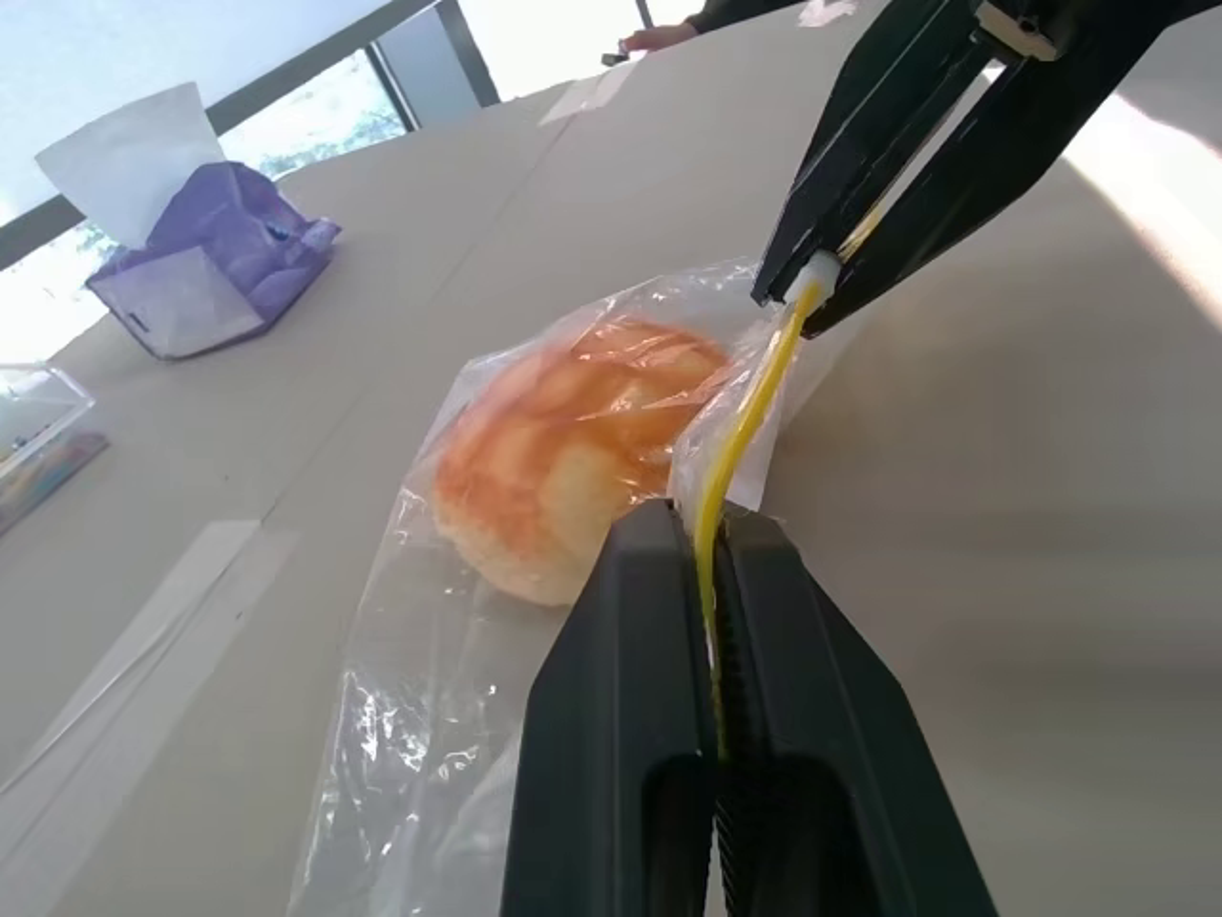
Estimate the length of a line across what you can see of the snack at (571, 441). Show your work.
Physical span ≈ 7.8 cm
Endpoints: (469, 564), (668, 327)
Span in pixels = √((668 − 469)² + (564 − 327)²) = 309 px
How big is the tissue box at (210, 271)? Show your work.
Physical span ≈ 12.3 cm
Endpoints: (141, 342), (282, 199)
Span in pixels = √((282 − 141)² + (342 − 199)²) = 201 px
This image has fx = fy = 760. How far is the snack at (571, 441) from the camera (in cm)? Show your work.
Depth = focal length × physical span / span in pixels = 760 × 7.8 / 309 = 19.2 cm
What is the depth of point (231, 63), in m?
0.85
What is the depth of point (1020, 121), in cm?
12.0
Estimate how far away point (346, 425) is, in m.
0.32
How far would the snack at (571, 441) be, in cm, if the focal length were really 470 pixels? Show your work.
Depth = focal length × physical span / span in pixels = 470 × 7.8 / 309 = 11.9 cm
